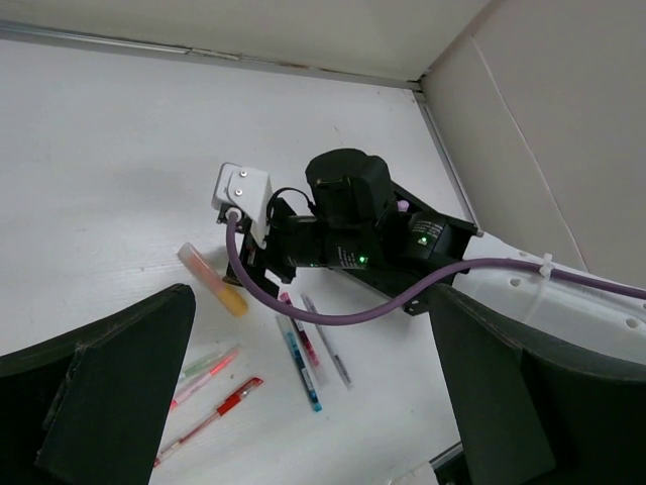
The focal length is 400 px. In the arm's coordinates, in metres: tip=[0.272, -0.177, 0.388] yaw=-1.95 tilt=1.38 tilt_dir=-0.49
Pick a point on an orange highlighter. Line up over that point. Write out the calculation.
Orange highlighter: at (189, 255)
Where the gripper would land: (163, 392)
Offset right in the image ≈ 0.005 m
Offset up in the image ≈ 0.171 m
Image right, in the arm's axes = (cos(yaw), sin(yaw)) = (cos(-1.95), sin(-1.95)) = (-0.370, -0.929)
Image up, in the arm's axes = (-sin(yaw), cos(yaw)) = (0.929, -0.370)
Move = offset right · image right + offset up · image up = 0.005 · (-0.370, -0.929) + 0.171 · (0.929, -0.370) = (0.157, -0.068) m
Goal = tip + move = (0.272, -0.177) + (0.157, -0.068) = (0.429, -0.245) m
Distance to move = √(0.157² + (-0.068)²) = 0.171 m
Already lined up (within 0.02 m)? 0.171 ≥ 0.02, so no
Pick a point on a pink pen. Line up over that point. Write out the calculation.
Pink pen: at (229, 356)
Where the gripper would land: (163, 392)
Offset right in the image ≈ 0.072 m
Offset up in the image ≈ 0.047 m
Image right, in the arm's axes = (cos(yaw), sin(yaw)) = (cos(-1.95), sin(-1.95)) = (-0.370, -0.929)
Image up, in the arm's axes = (-sin(yaw), cos(yaw)) = (0.929, -0.370)
Move = offset right · image right + offset up · image up = 0.072 · (-0.370, -0.929) + 0.047 · (0.929, -0.370) = (0.017, -0.084) m
Goal = tip + move = (0.272, -0.177) + (0.017, -0.084) = (0.289, -0.261) m
Distance to move = √(0.017² + (-0.084)²) = 0.086 m
Already lined up (within 0.02 m)? 0.086 ≥ 0.02, so no
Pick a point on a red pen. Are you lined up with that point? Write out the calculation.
Red pen: at (232, 401)
Where the gripper would land: (163, 392)
Offset right in the image ≈ 0.080 m
Offset up in the image ≈ -0.007 m
Image right, in the arm's axes = (cos(yaw), sin(yaw)) = (cos(-1.95), sin(-1.95)) = (-0.370, -0.929)
Image up, in the arm's axes = (-sin(yaw), cos(yaw)) = (0.929, -0.370)
Move = offset right · image right + offset up · image up = 0.080 · (-0.370, -0.929) + (-0.007) · (0.929, -0.370) = (-0.036, -0.072) m
Goal = tip + move = (0.272, -0.177) + (-0.036, -0.072) = (0.236, -0.249) m
Distance to move = √((-0.036)² + (-0.072)²) = 0.080 m
Lined up (within 0.02 m)? 0.080 ≥ 0.02, so no
